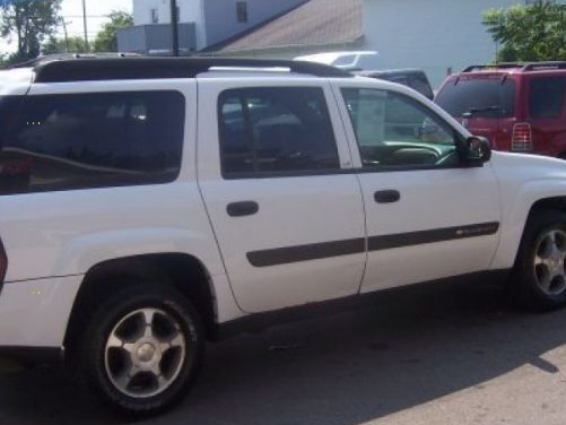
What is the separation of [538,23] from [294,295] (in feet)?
49.6

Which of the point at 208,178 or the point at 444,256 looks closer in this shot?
the point at 208,178

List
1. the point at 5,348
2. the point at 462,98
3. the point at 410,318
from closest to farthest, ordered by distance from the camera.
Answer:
the point at 5,348
the point at 410,318
the point at 462,98

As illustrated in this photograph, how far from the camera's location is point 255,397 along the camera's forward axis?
213 inches

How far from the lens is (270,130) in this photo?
5.49 metres

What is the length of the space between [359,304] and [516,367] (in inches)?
41.1

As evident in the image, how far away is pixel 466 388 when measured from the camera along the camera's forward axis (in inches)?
214

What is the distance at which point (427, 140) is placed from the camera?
20.9 feet

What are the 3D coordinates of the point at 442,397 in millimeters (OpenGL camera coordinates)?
(914, -1061, -5297)

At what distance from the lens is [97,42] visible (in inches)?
2573

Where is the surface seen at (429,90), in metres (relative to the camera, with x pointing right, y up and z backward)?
(2.72, 2.25, -17.22)

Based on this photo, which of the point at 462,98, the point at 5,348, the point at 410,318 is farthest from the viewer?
the point at 462,98

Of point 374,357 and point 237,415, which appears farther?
point 374,357

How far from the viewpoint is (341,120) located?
580 cm

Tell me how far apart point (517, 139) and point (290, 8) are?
123 feet

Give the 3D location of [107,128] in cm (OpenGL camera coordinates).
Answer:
(-94, 45, -495)

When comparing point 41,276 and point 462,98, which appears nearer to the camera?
point 41,276

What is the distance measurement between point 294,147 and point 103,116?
122cm

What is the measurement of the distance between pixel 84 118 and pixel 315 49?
107 feet

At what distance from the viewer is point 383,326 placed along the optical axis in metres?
6.84

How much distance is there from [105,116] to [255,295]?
1.35 meters

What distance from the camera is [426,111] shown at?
635 centimetres

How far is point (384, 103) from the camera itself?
20.2ft
